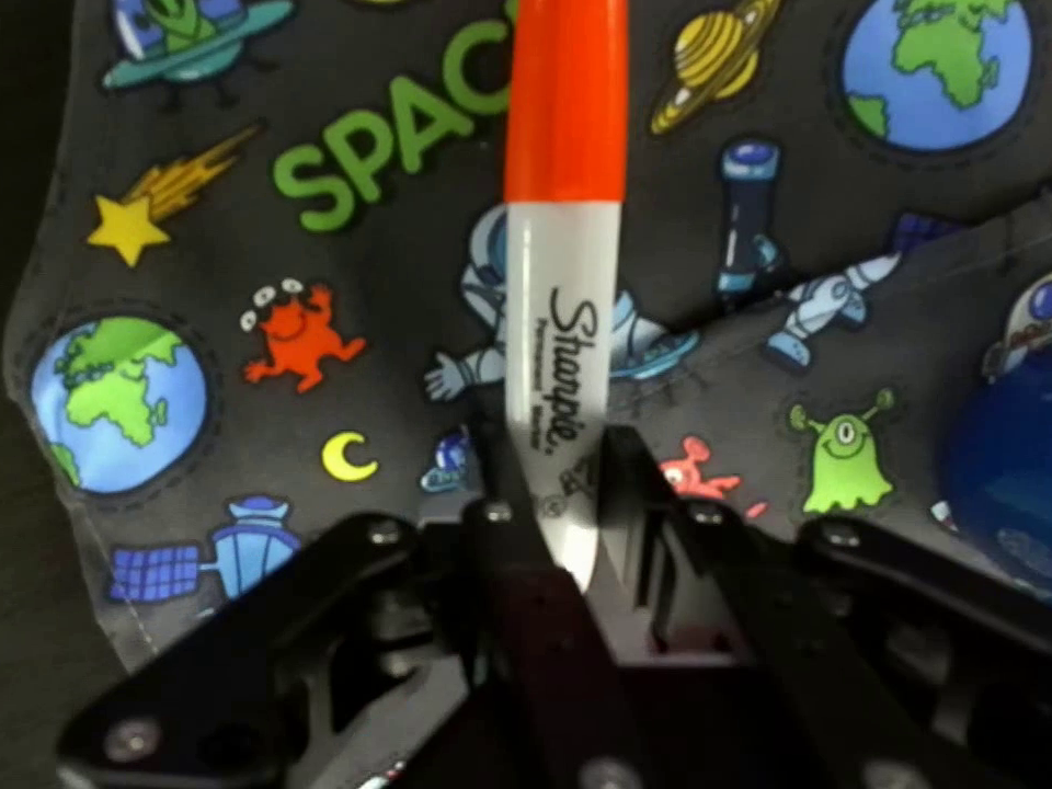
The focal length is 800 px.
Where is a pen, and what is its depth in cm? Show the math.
Pixel: (564, 149)
Endpoints: (507, 290), (614, 295)
Apparent size = √((614 - 507)² + (295 - 290)²) = 107 px
Physical size ≈ 2.1 cm
Depth = focal length · physical size / apparent size = 800 · 2.1 / 107 = 15.7 cm
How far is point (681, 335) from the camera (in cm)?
18.4
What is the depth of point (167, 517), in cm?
18.7
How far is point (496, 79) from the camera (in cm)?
16.8
